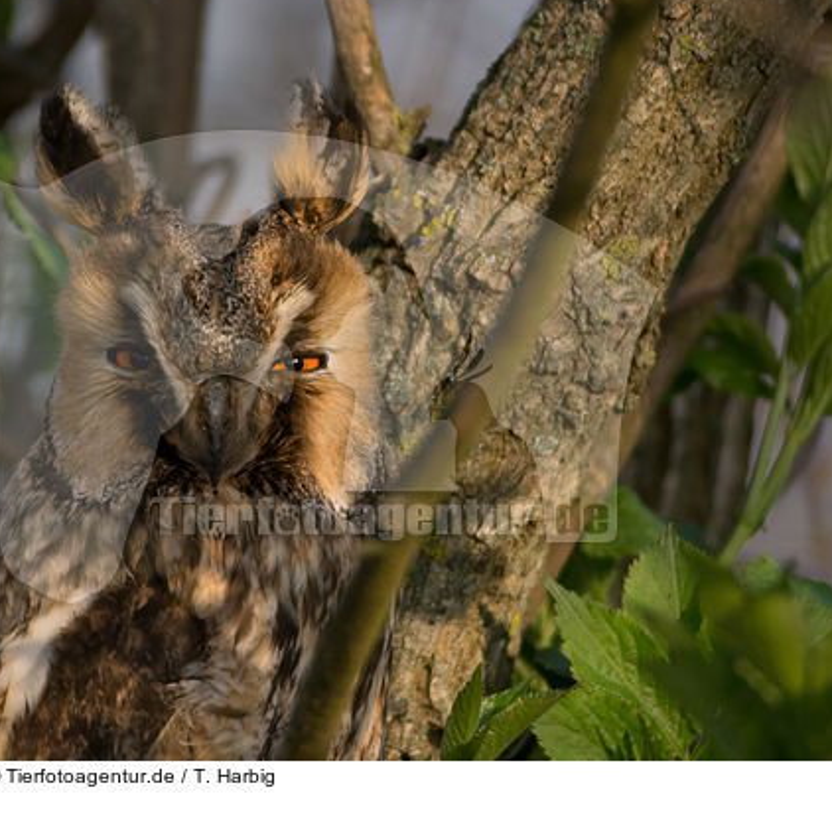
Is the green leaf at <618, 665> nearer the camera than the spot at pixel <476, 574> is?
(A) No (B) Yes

B

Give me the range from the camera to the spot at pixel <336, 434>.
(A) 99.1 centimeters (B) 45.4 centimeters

B

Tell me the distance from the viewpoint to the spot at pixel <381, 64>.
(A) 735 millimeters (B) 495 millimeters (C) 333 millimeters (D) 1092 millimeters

B

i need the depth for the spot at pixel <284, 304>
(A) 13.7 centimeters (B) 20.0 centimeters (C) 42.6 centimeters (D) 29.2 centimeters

C

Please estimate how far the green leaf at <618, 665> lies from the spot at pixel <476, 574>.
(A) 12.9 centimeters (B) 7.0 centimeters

B

